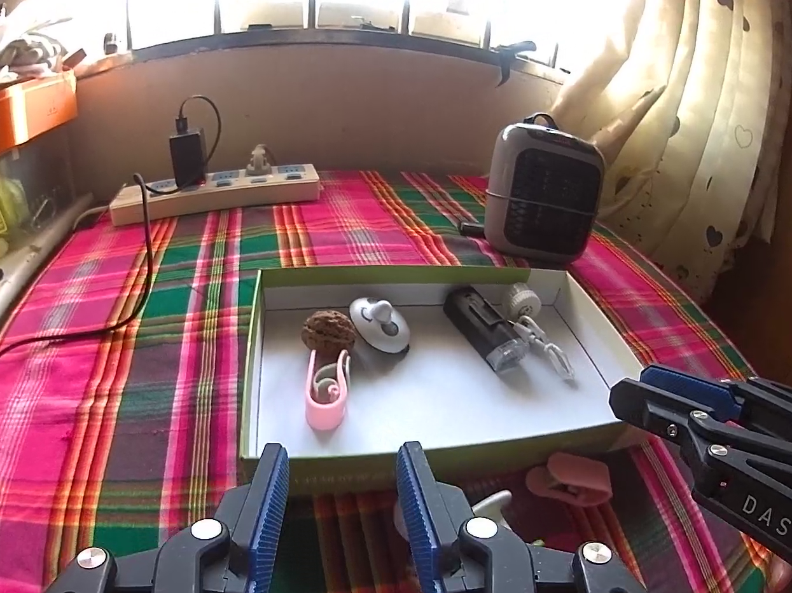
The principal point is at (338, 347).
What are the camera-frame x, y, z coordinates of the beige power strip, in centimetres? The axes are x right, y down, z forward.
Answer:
-5.9, -19.4, 41.6
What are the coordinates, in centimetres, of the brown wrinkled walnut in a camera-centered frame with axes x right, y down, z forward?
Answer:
-0.7, -1.4, 22.6
